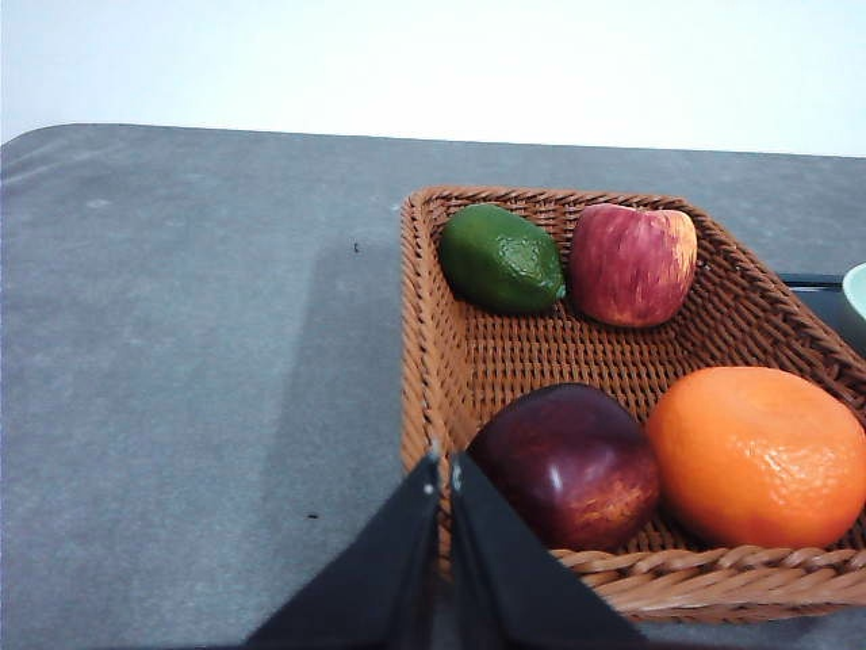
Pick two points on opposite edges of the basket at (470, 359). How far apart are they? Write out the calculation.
Physical size ≈ 20.0 cm
Edge pixels: (403, 328), (833, 330)
Apparent size = sqrt((833 - 403)^2 + (330 - 328)^2) = 430 px
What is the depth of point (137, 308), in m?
0.374
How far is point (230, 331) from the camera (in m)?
0.361
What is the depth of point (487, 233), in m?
0.351
